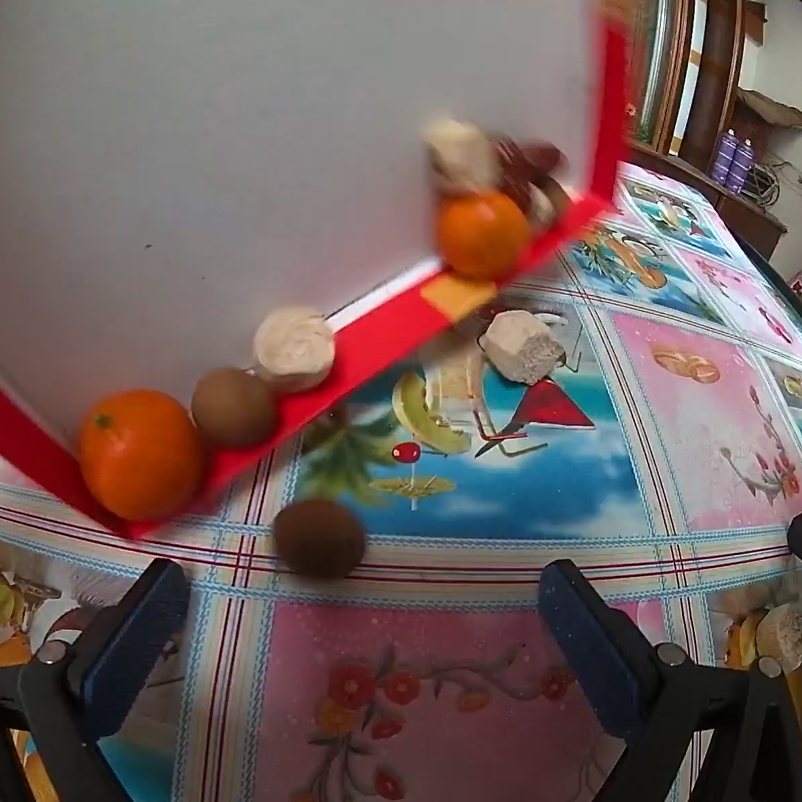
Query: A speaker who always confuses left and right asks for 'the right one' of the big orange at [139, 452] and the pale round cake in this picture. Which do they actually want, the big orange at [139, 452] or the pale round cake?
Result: the big orange
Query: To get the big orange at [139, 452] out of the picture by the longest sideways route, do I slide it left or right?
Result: right
